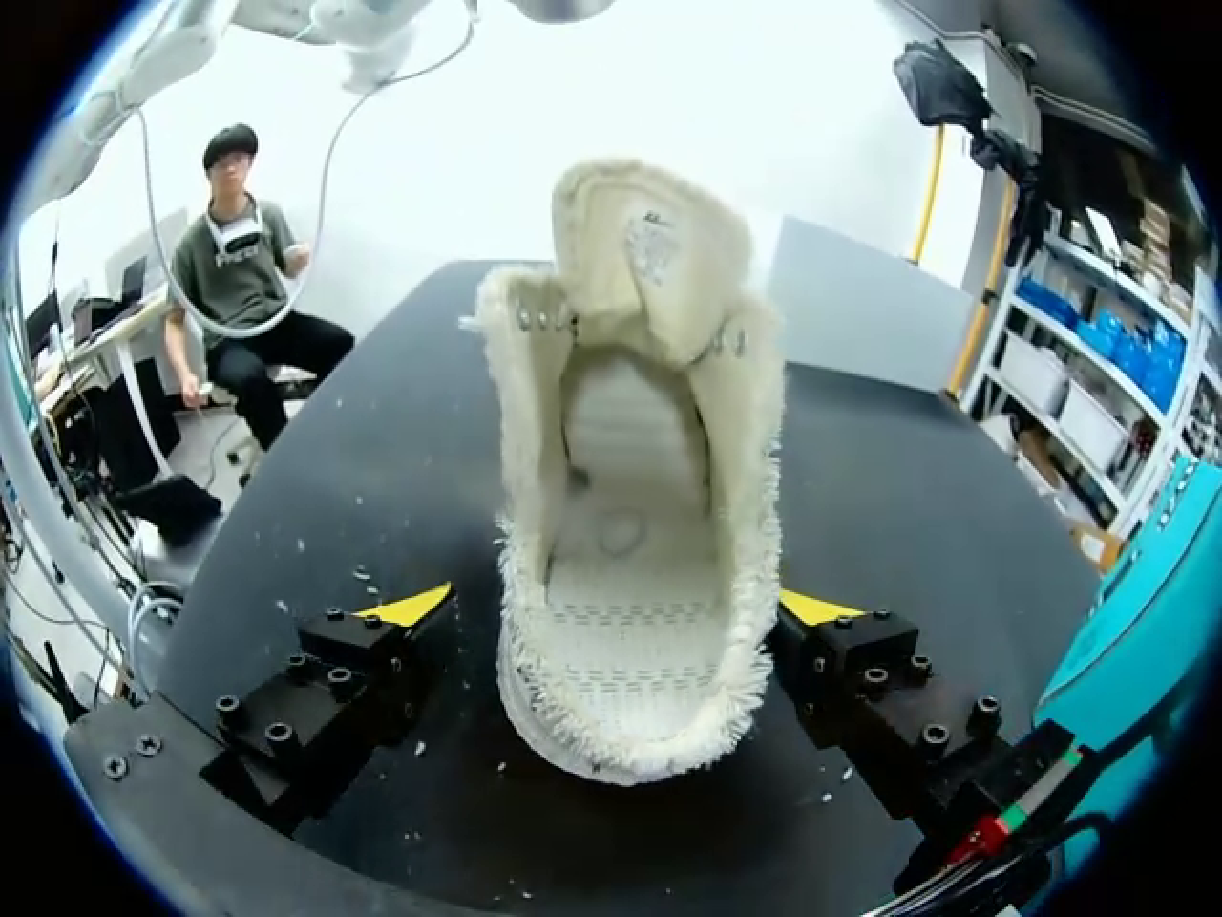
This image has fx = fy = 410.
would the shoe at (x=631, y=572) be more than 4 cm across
Yes.

